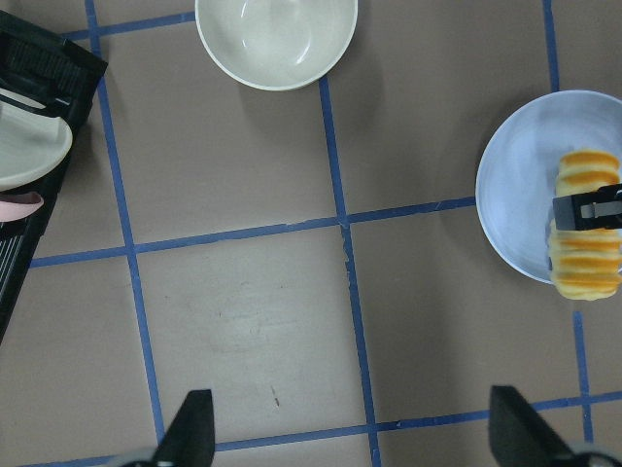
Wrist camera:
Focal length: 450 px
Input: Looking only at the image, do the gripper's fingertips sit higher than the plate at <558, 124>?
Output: no
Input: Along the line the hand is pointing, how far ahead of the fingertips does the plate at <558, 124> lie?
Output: 33.7cm
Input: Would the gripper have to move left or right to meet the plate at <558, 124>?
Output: right
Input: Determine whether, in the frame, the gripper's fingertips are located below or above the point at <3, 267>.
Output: below
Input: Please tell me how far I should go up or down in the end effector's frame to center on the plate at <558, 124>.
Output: up by 13.9cm
